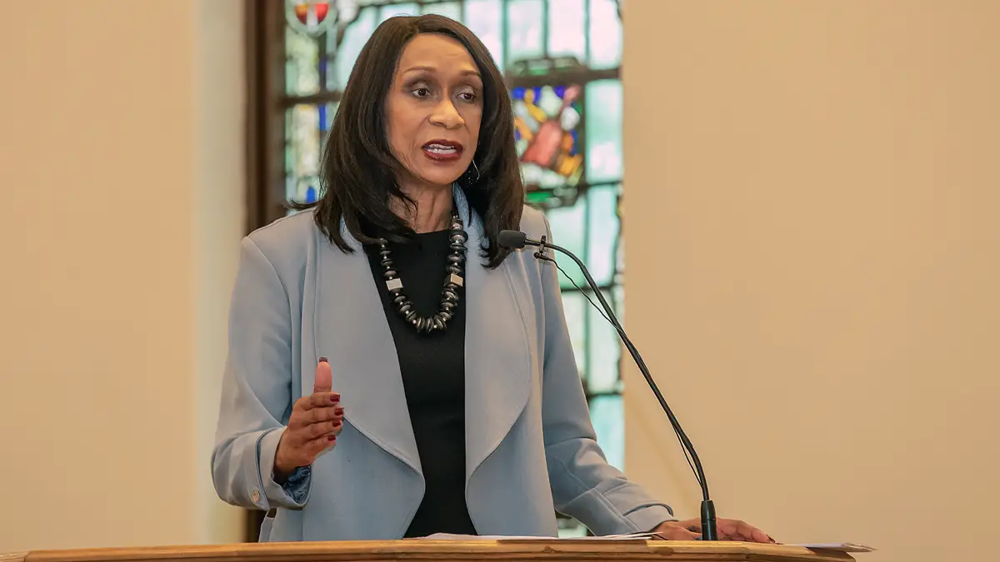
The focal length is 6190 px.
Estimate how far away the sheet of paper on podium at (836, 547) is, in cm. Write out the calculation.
Edges: (786, 545), (866, 545)
Real span parallel to the image plane ≈ 9.6 cm
Span in the image = 866 - 786 = 80 px
Depth = focal length × real span / span in the image = 6190 × 9.6 / 80 = 742.8 cm
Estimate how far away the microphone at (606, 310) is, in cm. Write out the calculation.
Edges: (506, 229), (717, 538)
Real span parallel to the image plane ≈ 46.4 cm
Span in the image = √((717 - 506)² + (538 - 229)²) = 374 px
Depth = focal length × real span / span in the image = 6190 × 46.4 / 374 = 768.0 cm
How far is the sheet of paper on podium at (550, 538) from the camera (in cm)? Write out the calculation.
Edges: (423, 537), (655, 536)
Real span parallel to the image plane ≈ 27.7 cm
Span in the image = √((655 - 423)² + (537 - 536)²) = 232 px
Depth = focal length × real span / span in the image = 6190 × 27.7 / 232 = 739.1 cm
